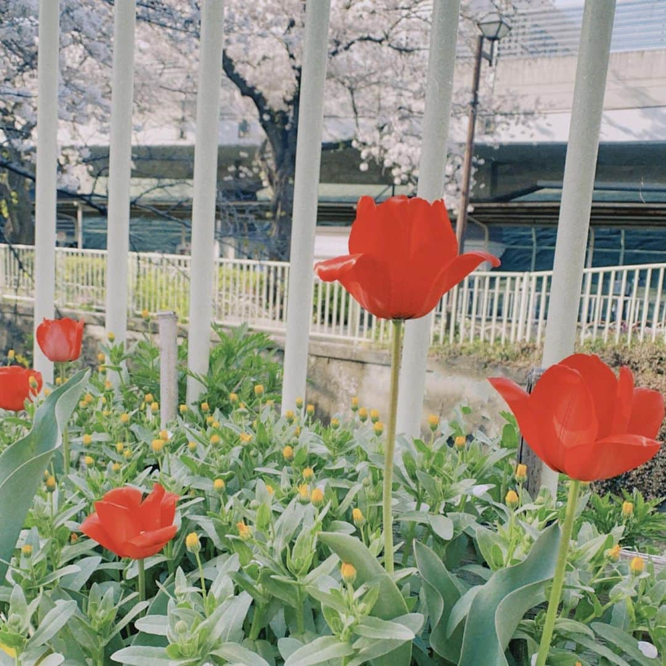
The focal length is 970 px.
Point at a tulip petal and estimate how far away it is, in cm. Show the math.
Position in the image: (608, 457)
Opposite edges: (564, 467), (660, 444)
Apparent size = √((660 − 564)² + (467 − 444)²) = 99 px
Physical size ≈ 5.0 cm
Depth = focal length × physical size ÷ apparent size = 970 × 5.0 ÷ 99 = 49.0 cm
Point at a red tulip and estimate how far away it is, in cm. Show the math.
Position in the image: (401, 257)
Opposite edges: (316, 271), (496, 257)
Apparent size = √((496 − 316)² + (271 − 257)²) = 181 px
Physical size ≈ 10.0 cm
Depth = focal length × physical size ÷ apparent size = 970 × 10.0 ÷ 181 = 53.6 cm
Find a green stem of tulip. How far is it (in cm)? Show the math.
Position in the image: (391, 447)
Opposite edges: (385, 568), (398, 319)
Apparent size = √((398 − 385)² + (568 − 319)²) = 249 px
Physical size ≈ 14.4 cm
Depth = focal length × physical size ÷ apparent size = 970 × 14.4 ÷ 249 = 56.1 cm
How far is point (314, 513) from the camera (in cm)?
66.3
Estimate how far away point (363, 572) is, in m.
0.551
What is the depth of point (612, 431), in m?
0.507
